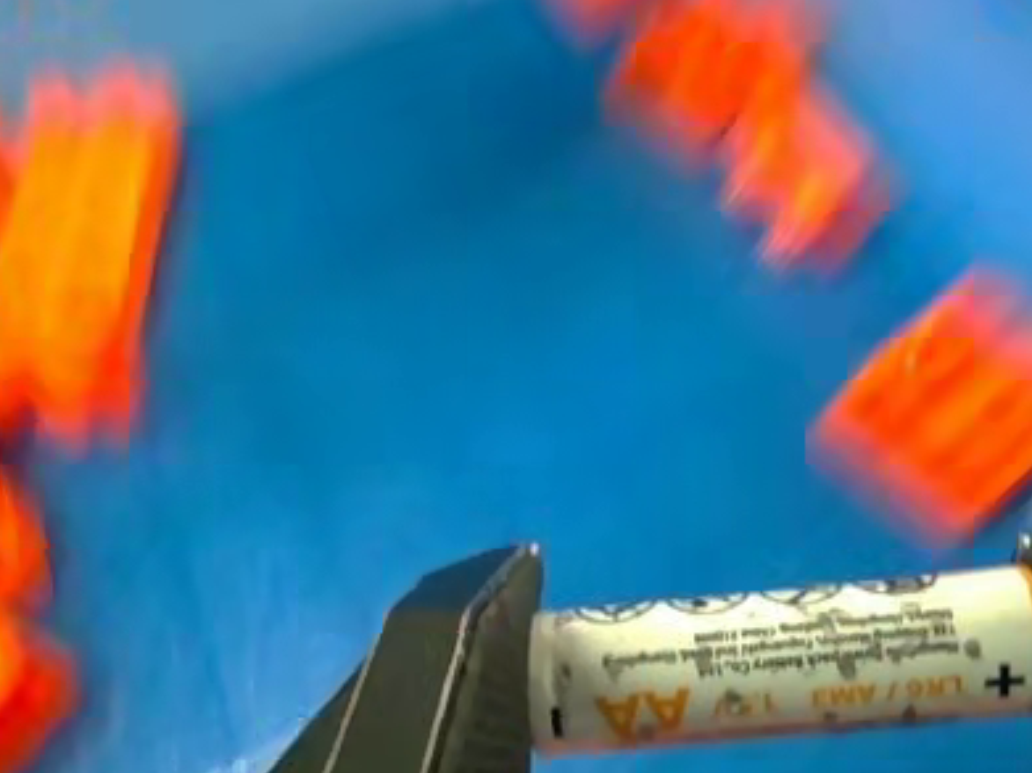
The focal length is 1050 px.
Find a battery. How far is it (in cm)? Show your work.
Pixel: (956, 645)
Edge pixels: (783, 593), (797, 732)
Apparent size = sqrt((797 - 783)^2 + (732 - 593)^2) = 140 px
Actual size ≈ 1.3 cm
Depth = focal length * actual size / apparent size = 1050 * 1.3 / 140 = 9.8 cm
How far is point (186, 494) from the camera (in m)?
0.184
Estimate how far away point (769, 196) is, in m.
0.200
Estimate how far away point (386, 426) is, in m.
0.188
